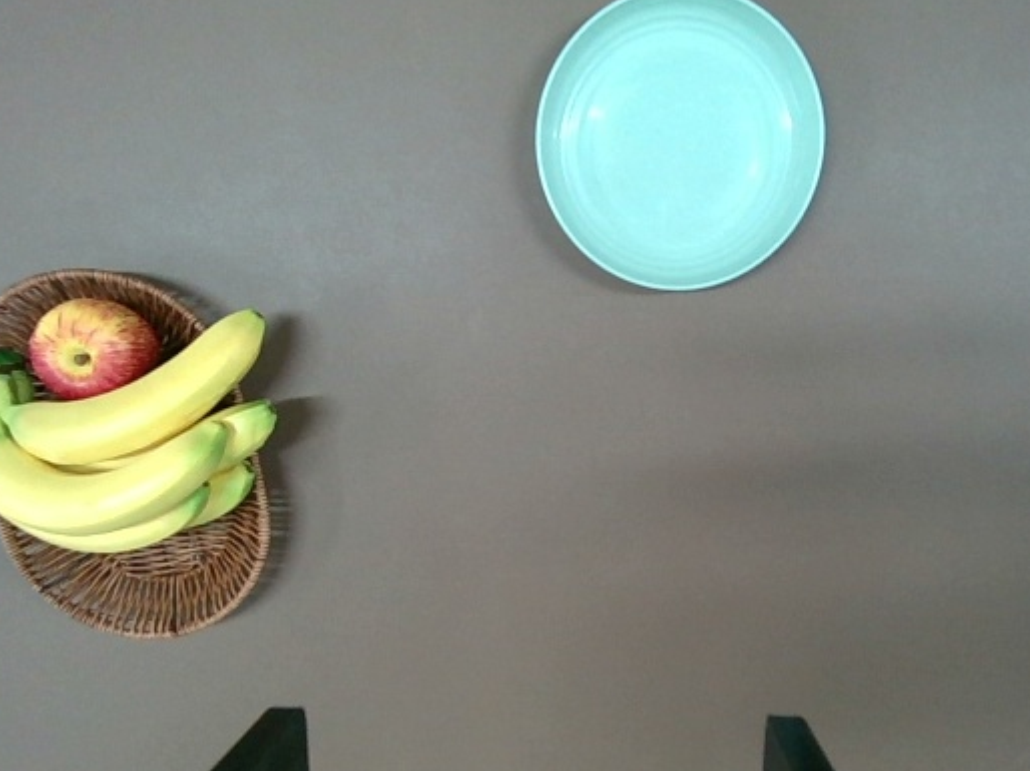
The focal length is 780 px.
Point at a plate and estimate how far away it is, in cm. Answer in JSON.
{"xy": [680, 127], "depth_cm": 54.8}
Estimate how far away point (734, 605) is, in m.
0.642
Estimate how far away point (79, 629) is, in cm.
63.2
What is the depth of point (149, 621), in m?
0.602
